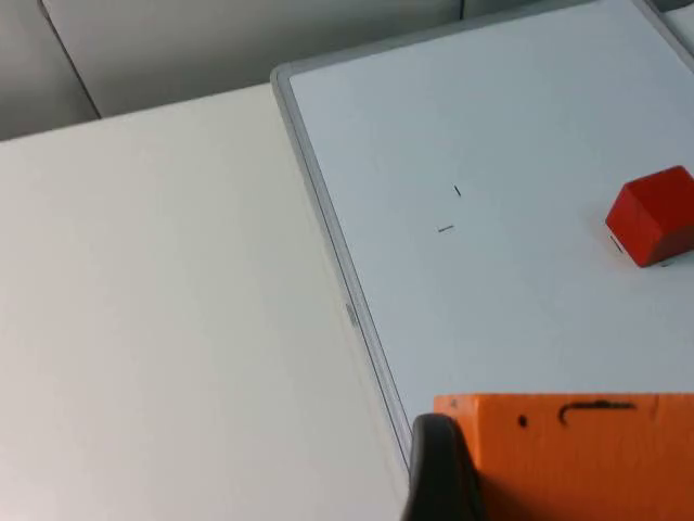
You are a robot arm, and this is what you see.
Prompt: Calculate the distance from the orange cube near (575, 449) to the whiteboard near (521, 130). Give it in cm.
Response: 54.0cm

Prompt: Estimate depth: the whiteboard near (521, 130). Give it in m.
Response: 0.606m

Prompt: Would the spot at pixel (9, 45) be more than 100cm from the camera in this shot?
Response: no

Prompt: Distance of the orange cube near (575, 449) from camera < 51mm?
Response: no

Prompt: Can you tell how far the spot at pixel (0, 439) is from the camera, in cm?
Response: 47.8cm

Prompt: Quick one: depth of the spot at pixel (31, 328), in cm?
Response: 52.8cm

